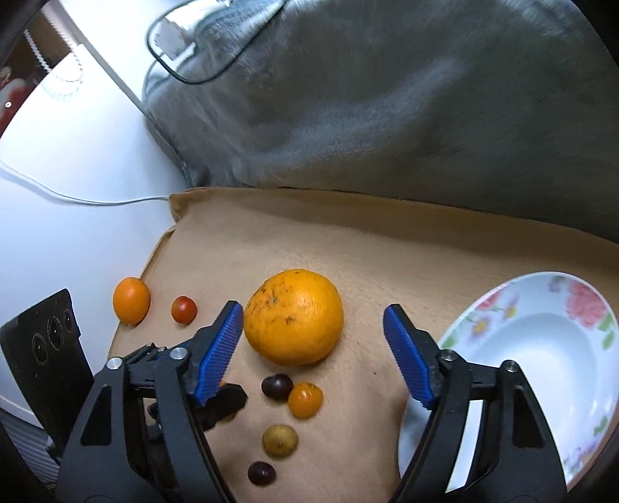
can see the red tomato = Y
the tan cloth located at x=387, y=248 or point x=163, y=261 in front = the tan cloth located at x=387, y=248
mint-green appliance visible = N
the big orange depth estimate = 139 millimeters
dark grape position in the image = x=277, y=386
